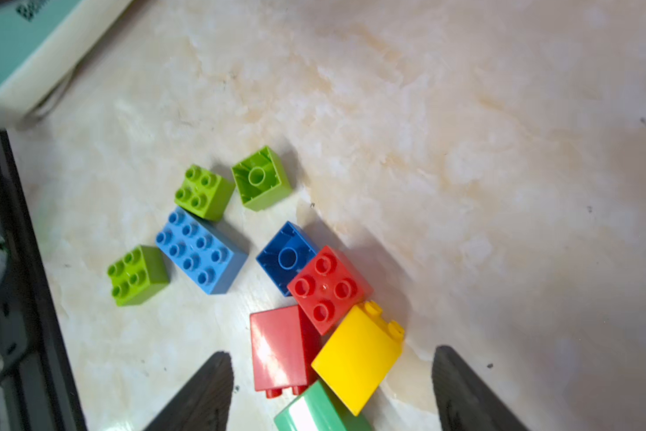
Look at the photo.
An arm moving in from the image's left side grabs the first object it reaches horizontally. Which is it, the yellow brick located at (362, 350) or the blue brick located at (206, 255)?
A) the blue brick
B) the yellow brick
A) the blue brick
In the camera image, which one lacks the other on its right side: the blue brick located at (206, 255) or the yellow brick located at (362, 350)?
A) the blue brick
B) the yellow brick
B) the yellow brick
